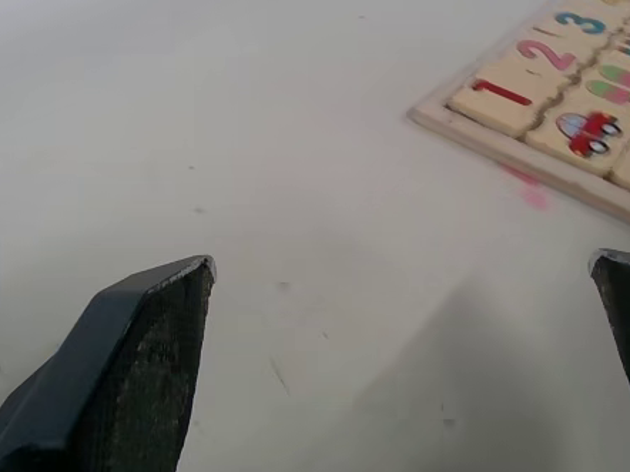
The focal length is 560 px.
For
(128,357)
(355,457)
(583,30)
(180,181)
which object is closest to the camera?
(128,357)

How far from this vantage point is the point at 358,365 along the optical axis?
0.123 m

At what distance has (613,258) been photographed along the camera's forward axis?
0.301 ft

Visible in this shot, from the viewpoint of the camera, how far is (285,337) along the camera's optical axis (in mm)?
128

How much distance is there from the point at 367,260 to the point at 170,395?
0.072m

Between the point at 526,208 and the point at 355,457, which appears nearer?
the point at 355,457

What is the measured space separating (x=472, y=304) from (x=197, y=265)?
0.233 feet

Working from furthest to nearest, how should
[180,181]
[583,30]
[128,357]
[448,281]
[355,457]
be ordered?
[583,30] → [180,181] → [448,281] → [355,457] → [128,357]

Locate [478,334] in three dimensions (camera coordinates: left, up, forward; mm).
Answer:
(-38, -23, 129)

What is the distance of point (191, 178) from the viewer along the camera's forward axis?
0.163 m

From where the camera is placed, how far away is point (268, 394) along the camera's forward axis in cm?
11.8

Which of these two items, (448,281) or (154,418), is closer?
(154,418)

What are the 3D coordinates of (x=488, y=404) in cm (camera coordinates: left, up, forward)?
(-3.6, -3.5, 11.7)

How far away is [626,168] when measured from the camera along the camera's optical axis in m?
0.166

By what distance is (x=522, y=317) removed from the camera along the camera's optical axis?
13.2cm

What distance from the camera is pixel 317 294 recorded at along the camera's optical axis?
13.6 centimetres

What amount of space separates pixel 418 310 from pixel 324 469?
1.70 inches

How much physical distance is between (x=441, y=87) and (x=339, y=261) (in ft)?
0.296

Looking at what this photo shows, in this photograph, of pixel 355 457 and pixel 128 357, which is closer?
pixel 128 357

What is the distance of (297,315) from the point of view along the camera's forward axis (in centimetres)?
13.2

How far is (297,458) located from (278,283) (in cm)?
4.3

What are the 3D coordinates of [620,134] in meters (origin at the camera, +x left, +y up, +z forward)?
(-0.102, 0.033, 0.178)

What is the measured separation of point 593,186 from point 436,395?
0.088 m
